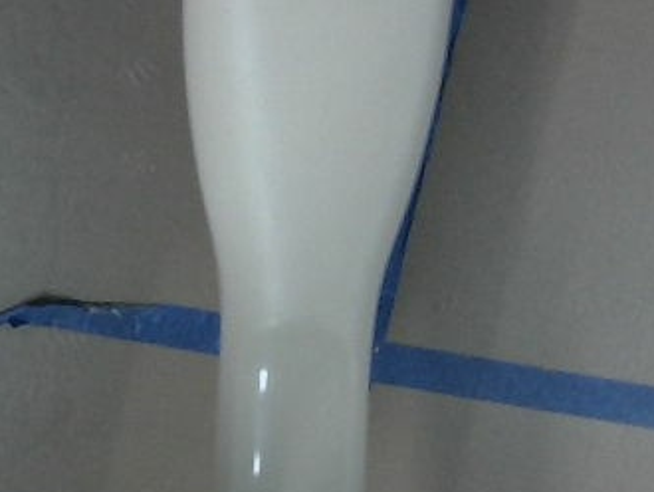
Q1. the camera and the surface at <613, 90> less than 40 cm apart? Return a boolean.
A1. true

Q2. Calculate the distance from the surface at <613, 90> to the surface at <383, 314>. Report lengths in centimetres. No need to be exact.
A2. approx. 6 cm

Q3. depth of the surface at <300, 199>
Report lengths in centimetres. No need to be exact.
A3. approx. 12 cm

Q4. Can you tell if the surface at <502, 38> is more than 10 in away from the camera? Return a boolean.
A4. false

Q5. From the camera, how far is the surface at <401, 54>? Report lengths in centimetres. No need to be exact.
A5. approx. 13 cm

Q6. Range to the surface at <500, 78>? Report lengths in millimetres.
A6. approx. 182 mm

